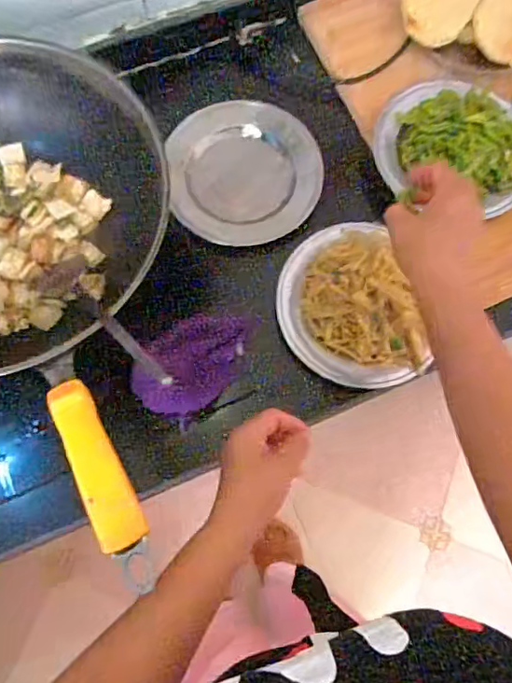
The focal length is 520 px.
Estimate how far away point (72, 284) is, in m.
0.544
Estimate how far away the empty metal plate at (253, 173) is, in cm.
69.4
